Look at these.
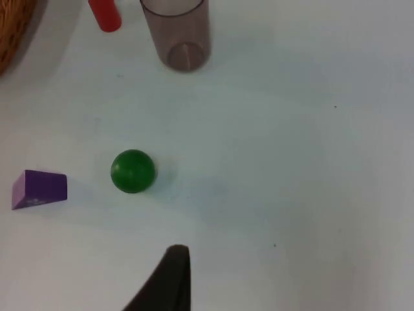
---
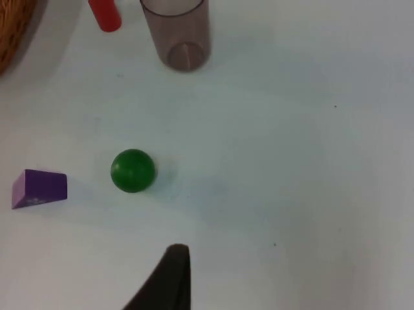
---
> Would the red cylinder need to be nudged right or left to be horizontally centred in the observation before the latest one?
right
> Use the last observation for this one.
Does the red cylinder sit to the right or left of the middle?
left
